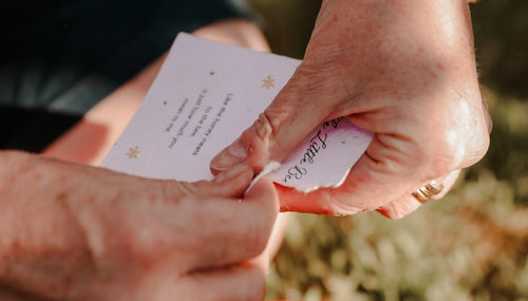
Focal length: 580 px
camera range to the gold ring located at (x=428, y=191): 244mm.
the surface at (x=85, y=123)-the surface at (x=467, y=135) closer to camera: The surface at (x=467, y=135).
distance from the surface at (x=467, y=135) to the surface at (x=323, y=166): 51mm.
